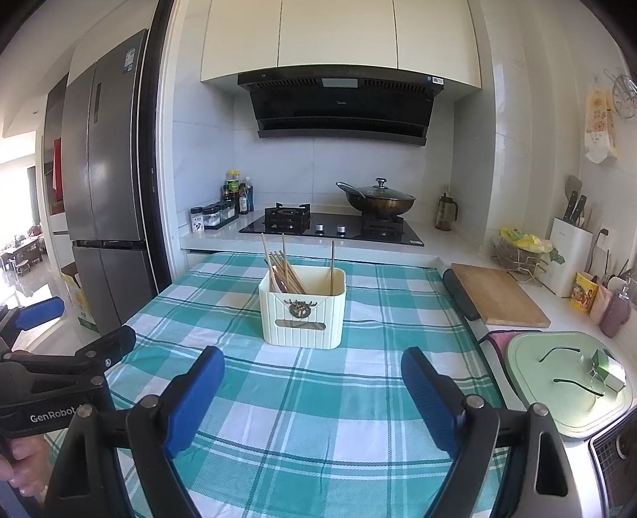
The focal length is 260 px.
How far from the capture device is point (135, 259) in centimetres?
98.2

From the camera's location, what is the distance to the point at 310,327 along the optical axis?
1.550 feet

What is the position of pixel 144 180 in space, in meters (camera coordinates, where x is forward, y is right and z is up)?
(0.821, -0.696, 0.331)

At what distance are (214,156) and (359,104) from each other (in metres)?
0.777

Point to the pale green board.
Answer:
(535, 388)

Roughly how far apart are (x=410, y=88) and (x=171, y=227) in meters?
1.193

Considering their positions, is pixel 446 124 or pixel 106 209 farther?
pixel 446 124

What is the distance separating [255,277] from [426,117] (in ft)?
3.559

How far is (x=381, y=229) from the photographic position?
3.549ft

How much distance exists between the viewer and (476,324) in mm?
491

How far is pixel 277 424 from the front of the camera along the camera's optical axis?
319 millimetres

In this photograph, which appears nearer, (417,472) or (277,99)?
(417,472)

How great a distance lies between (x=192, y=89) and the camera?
2.809 ft

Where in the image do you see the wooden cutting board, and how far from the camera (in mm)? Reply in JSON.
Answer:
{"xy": [502, 297], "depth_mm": 536}

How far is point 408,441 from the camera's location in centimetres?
28.9

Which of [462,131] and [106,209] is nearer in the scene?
[106,209]

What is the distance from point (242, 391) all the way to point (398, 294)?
1.646 ft

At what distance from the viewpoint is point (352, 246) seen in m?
0.909

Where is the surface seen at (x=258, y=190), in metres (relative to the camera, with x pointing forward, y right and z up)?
(1.446, -0.350, 0.411)
